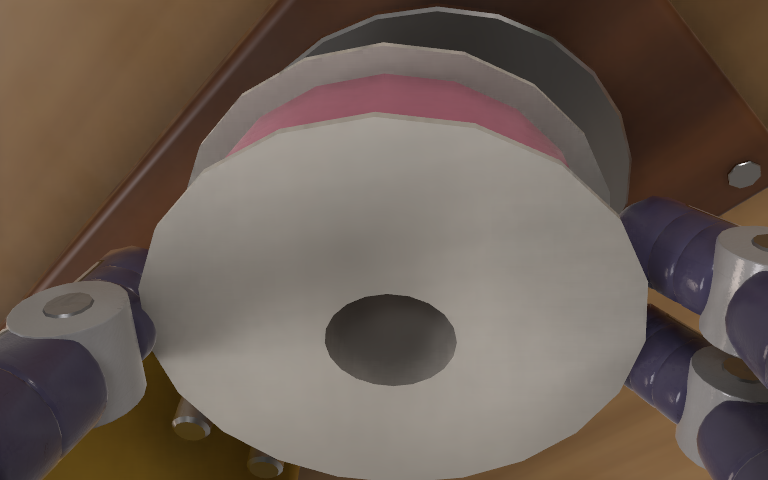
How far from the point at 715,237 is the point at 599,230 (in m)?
0.020

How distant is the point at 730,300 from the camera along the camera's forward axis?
0.095m

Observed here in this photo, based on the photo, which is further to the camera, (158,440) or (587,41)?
(158,440)

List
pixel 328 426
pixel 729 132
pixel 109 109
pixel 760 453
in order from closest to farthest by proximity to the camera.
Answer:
pixel 760 453 → pixel 328 426 → pixel 729 132 → pixel 109 109

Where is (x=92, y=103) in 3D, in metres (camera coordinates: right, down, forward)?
(-0.080, -0.037, 0.175)

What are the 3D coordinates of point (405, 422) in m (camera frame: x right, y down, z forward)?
(0.004, 0.037, 0.130)

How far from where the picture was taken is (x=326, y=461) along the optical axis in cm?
14.0

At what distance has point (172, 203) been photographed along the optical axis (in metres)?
0.175

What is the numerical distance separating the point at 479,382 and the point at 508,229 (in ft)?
0.119

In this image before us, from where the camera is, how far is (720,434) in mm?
99

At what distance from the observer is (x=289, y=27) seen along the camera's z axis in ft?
0.470

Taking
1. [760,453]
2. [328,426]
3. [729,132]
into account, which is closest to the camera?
[760,453]

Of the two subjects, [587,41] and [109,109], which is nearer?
[587,41]

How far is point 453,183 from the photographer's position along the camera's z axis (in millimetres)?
95

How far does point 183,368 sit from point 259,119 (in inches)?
1.95

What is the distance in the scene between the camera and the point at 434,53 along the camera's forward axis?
0.110 metres

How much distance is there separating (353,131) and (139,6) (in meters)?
0.097

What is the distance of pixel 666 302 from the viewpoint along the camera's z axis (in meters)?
0.211

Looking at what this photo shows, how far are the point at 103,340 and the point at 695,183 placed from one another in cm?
14.2

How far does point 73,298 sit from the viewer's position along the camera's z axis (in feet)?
0.349

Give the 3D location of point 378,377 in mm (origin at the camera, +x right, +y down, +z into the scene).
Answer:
(-1, 27, 125)

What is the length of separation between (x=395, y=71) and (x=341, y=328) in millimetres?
51
